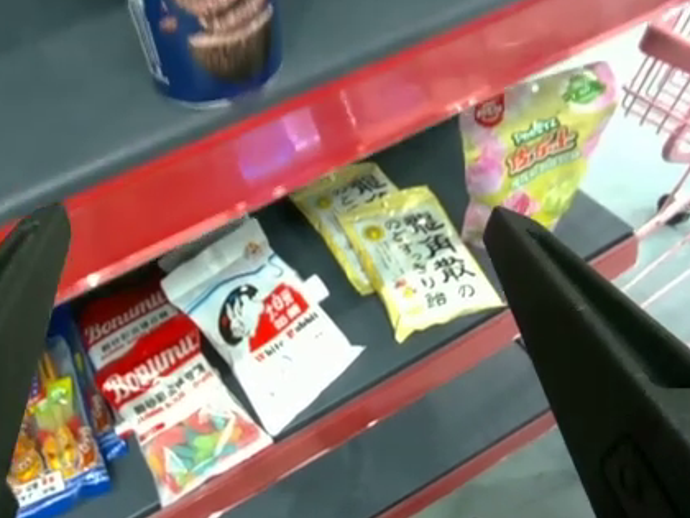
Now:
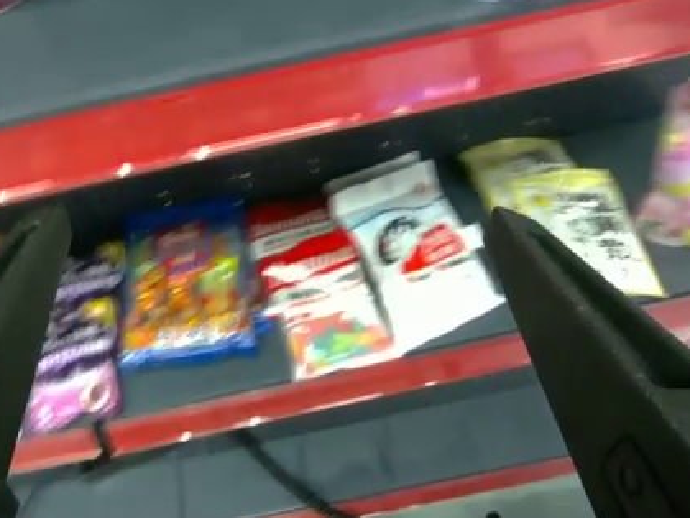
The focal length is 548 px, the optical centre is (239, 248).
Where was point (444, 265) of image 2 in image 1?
[293, 329]
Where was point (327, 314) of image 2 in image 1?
[183, 418]
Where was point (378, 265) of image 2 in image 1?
[226, 347]
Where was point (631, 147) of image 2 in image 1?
[444, 155]
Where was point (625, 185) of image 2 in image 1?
[443, 199]
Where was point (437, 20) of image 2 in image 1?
[141, 148]
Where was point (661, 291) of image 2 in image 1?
[500, 301]
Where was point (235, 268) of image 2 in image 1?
[70, 391]
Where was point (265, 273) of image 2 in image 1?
[107, 386]
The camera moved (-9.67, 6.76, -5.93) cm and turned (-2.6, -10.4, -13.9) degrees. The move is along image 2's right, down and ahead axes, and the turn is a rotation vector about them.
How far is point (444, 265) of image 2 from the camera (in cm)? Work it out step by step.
Same point in image 1: (293, 329)
Lens distortion: small
With the camera's turn undone = (293, 329) rotated by (2.6, 10.4, 13.9) degrees = (376, 329)
Shift in x = 376 − 444 = -68 px
Pixels from centre = 376 − 239 = 137 px
Depth = (focal length × move right − pixels from centre × move ahead) / shift = (548 × (-9.67) − 137 × (-5.93)) / (-68) = (-5299.16 − (-812.41)) / (-68) = -4486.75 / (-68) = 66.0 cm
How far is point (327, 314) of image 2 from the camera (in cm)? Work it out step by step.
Same point in image 1: (183, 418)
Lens distortion: small
With the camera's turn undone = (183, 418) rotated by (2.6, 10.4, 13.9) degrees = (246, 384)
Shift in x = 246 − 327 = -81 px
Pixels from centre = 246 − 239 = 7 px
Depth = (focal length × move right − pixels from centre × move ahead) / shift = (548 × (-9.67) − 7 × (-5.93)) / (-81) = (-5299.16 − (-41.51)) / (-81) = -5257.65 / (-81) = 64.9 cm
